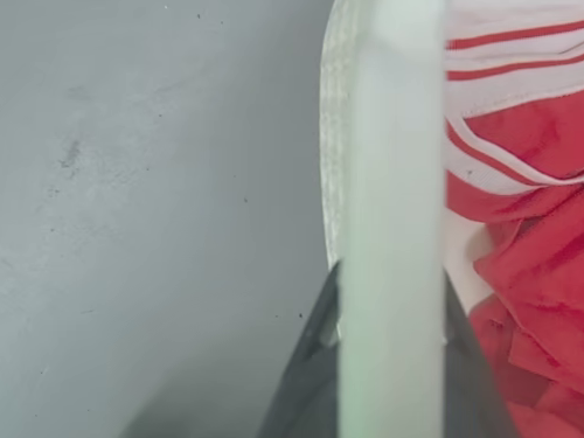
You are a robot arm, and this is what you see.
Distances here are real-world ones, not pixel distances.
est. distance pixel (262, 321) to pixel (228, 124):
3.8 inches
d(pixel (537, 138), pixel (158, 141)):
6.3 inches
depth reading for pixel (228, 124):
10.3 inches
pixel (565, 336)/pixel (22, 207) closer to camera:
pixel (565, 336)
pixel (158, 141) compared to pixel (537, 138), nearer:
pixel (537, 138)
